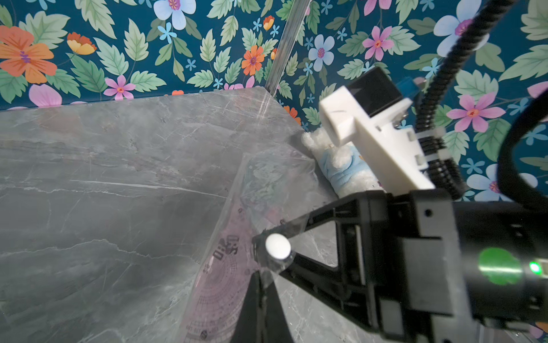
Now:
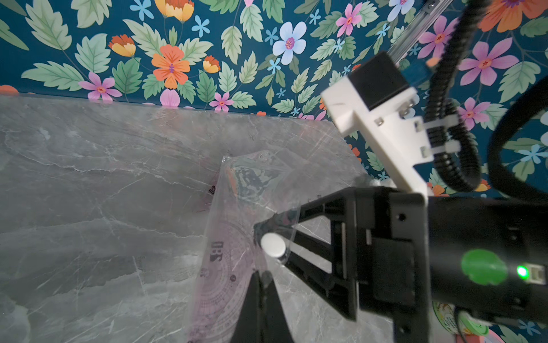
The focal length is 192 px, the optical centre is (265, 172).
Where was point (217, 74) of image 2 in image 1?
[95, 54]
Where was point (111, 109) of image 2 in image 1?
out of view
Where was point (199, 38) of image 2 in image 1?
[45, 11]
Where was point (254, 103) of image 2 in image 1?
[163, 82]
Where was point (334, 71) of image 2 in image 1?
[244, 29]
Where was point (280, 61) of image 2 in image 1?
[172, 26]
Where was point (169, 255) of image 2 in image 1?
[48, 273]
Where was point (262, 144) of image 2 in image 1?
[177, 125]
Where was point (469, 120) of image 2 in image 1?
[379, 51]
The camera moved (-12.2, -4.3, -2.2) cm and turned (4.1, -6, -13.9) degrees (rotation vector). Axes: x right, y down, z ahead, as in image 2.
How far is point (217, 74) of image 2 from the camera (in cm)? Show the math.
Match in image 1: (95, 54)
Lens distortion: small, but non-square pixels can throw off triangulation
Depth ≈ 44.2 cm
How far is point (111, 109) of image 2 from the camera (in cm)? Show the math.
Match in image 1: out of view, so can't triangulate
Depth ≈ 36.5 cm
